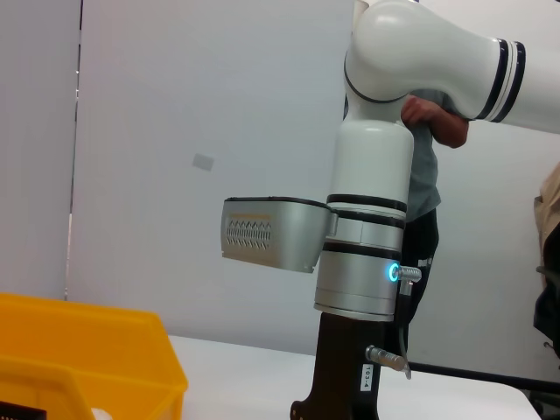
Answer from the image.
The additional distance from the camera to the spot at pixel (479, 358), beyond the trash can located at (87, 359), is 208 cm.
The estimated depth of the spot at pixel (512, 313) from the camera is 251 cm.
Along the camera's viewing axis, the spot at pixel (437, 272) is 253 cm out.
In this image, the depth of the spot at pixel (78, 73) is roughly 80 cm.
Looking through the camera, the spot at pixel (96, 403) is about 48 cm away.
The depth of the spot at pixel (142, 280) is 82 cm.
The z-distance from the camera to the spot at pixel (36, 197) is 72 cm.
